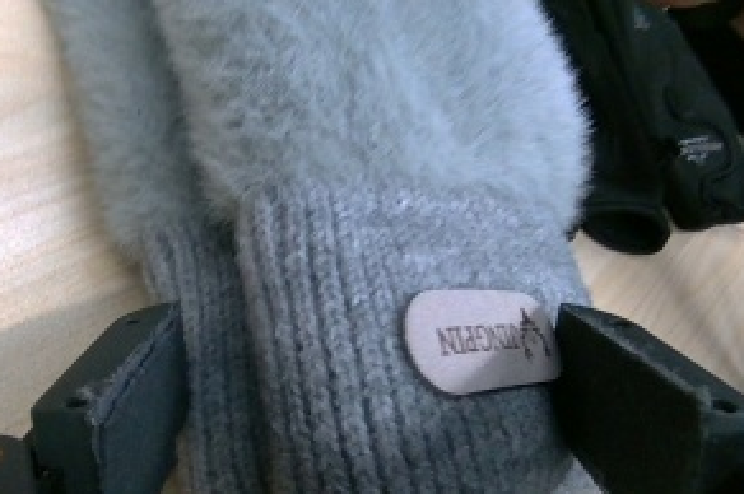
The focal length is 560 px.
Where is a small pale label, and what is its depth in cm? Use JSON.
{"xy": [477, 332], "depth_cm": 10.2}
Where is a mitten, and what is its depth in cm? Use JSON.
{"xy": [388, 120], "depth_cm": 11.1}
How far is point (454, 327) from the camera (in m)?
0.10
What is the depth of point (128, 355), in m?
0.07
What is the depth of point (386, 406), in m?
0.09
